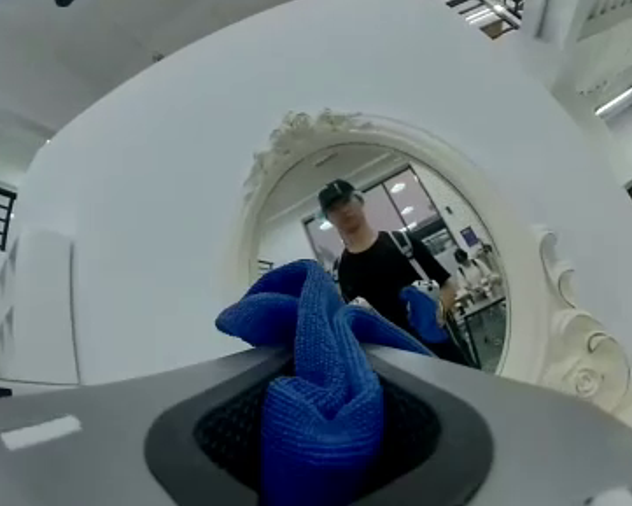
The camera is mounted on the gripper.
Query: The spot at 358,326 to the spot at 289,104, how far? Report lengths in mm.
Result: They're about 611 mm apart.
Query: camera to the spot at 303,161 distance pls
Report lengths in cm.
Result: 54.2 cm from the camera.
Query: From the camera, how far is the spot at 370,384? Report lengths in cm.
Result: Around 7.8 cm.
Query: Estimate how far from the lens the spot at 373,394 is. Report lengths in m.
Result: Approximately 0.074 m.
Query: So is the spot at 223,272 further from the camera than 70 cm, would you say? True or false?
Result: False.
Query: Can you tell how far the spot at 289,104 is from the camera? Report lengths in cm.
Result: It's roughly 57.1 cm from the lens.
